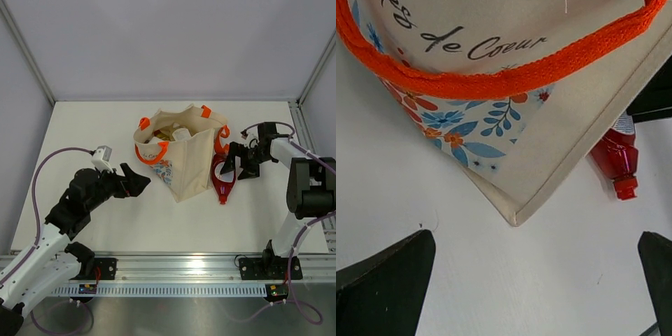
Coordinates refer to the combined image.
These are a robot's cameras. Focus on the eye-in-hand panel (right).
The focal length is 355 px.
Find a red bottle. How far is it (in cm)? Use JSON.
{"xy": [618, 157], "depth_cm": 44.4}
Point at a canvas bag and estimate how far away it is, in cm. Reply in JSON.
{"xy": [597, 76], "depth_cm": 25.2}
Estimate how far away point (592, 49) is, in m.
0.182
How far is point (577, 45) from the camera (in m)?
0.183
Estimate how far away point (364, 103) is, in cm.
31.1
